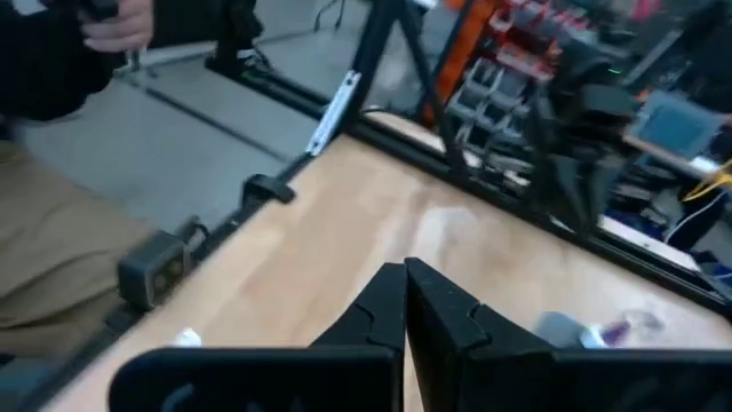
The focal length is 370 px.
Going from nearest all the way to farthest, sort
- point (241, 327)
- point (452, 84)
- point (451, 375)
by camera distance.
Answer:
point (451, 375) → point (241, 327) → point (452, 84)

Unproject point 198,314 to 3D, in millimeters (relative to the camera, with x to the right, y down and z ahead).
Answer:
(-142, 89, 311)

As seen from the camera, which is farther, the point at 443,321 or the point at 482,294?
the point at 482,294

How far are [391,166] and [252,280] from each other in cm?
33.3

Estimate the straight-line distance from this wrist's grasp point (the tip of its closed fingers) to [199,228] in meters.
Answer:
0.311

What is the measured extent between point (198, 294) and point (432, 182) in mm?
413

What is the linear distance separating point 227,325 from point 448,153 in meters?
0.446

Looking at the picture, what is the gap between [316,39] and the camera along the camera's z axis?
3660mm

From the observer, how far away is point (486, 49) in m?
2.043

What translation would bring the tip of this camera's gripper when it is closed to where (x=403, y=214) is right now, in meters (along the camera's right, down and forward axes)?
(0.039, -0.009, 0.416)

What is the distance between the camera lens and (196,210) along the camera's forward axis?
1457 mm

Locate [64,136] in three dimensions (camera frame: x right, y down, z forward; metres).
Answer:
(-1.251, -0.292, 1.519)

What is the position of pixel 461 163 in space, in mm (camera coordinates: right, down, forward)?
(158, -75, 629)

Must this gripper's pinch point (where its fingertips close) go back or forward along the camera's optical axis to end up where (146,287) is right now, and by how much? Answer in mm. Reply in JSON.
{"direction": "forward", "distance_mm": 165}

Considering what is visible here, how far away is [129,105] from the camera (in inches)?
71.91

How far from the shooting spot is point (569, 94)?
397mm

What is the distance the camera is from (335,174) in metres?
0.543

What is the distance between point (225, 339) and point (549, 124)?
14.93 inches

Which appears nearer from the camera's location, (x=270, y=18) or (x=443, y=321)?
(x=443, y=321)

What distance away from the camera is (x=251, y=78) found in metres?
0.660

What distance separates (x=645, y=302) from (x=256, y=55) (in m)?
0.761

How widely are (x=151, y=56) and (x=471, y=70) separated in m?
1.909

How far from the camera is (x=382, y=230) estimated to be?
0.482 metres

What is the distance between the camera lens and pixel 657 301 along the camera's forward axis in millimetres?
585

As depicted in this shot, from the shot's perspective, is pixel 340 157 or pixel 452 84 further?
pixel 452 84

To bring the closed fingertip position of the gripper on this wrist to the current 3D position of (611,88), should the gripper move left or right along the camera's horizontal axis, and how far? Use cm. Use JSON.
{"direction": "right", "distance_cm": 22.6}

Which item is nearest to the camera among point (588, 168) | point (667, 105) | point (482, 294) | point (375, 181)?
point (588, 168)
